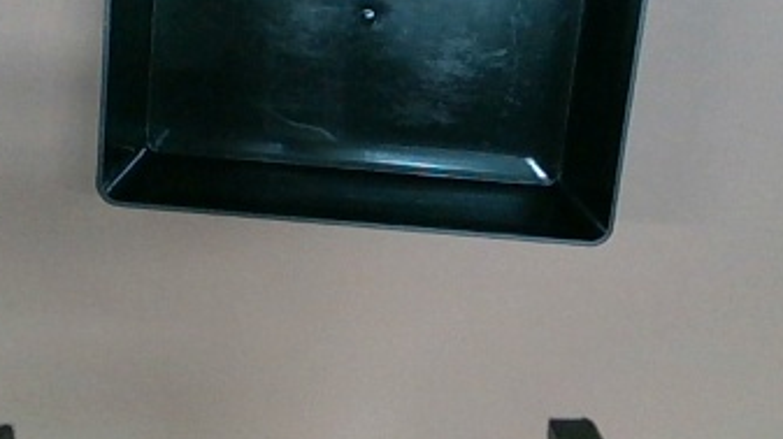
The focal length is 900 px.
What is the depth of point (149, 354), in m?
0.684
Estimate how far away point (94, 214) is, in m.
0.663
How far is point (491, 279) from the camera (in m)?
0.675
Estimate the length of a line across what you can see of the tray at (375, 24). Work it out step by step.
True size ≈ 33.6 cm
Opposite edges: (108, 0), (636, 48)
Size in the image = sqrt((636 - 108)^2 + (48 - 0)^2) = 530 px
